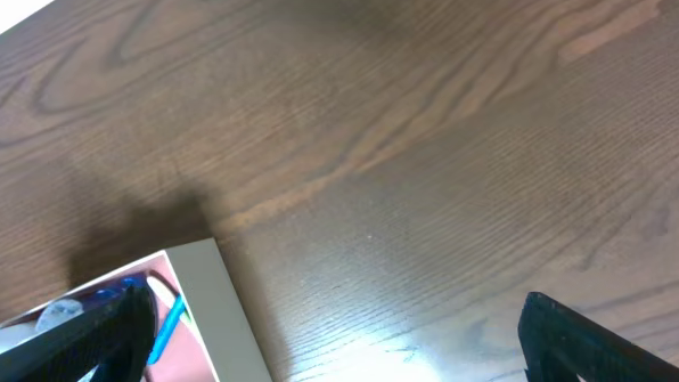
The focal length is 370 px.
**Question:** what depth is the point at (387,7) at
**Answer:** 37.6 cm

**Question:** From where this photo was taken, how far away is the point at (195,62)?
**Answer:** 40.2 cm

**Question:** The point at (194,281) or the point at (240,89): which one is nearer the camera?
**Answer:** The point at (194,281)

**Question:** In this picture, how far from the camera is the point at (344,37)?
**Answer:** 38.1 cm

